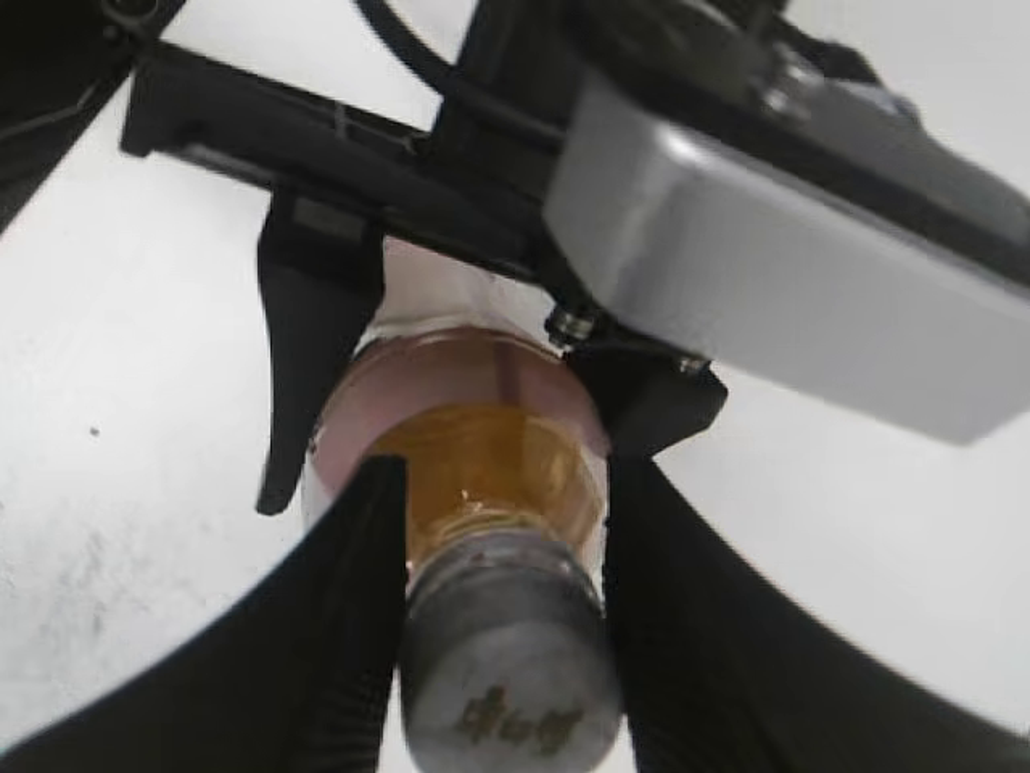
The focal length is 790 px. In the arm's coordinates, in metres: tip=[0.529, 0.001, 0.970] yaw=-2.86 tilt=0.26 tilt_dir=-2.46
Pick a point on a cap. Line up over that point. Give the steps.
Cap: pixel (514, 694)
Spot straight below the gripper: (511, 522)
Error right in the picture ≈ -0.008 m
Error up in the picture ≈ -0.006 m
Picture right, in the arm's axes = (cos(yaw), sin(yaw)) = (cos(-2.86), sin(-2.86)) = (-0.961, -0.278)
Picture up, in the arm's axes = (-sin(yaw), cos(yaw)) = (0.278, -0.961)
Move = error right · picture right + error up · picture up = -0.008 · (-0.961, -0.278) + (-0.006) · (0.278, -0.961) = (0.006, 0.008) m
Goal = tip + move = (0.529, 0.001) + (0.006, 0.008) = (0.535, 0.009) m
Distance to move = √(0.006² + 0.008²) = 0.010 m
Lined up before the move (within 0.02 m)? 0.010 < 0.02, so yes
